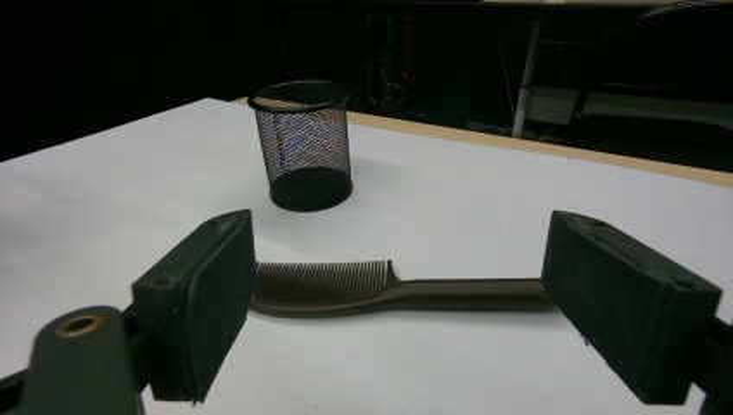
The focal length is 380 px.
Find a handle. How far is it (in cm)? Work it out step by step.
Pixel: (507, 294)
Edges: (468, 280), (468, 310)
Apparent size = 310 - 280 = 30 px
True size ≈ 1.8 cm
Distance = focal length · true size / apparent size = 380 · 1.8 / 30 = 22.8 cm
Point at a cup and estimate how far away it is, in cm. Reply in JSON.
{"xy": [296, 178], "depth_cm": 33.0}
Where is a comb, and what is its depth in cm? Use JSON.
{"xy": [346, 289], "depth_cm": 24.8}
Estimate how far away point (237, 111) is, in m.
0.608
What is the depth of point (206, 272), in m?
0.070
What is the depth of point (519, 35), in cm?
162.6
